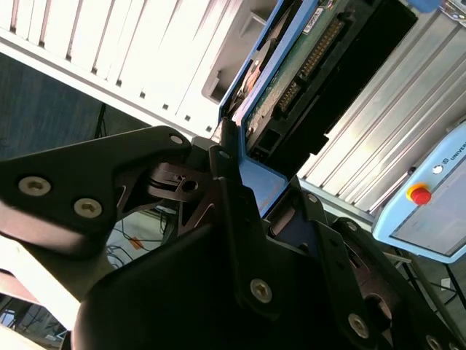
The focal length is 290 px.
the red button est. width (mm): 29
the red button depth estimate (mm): 482
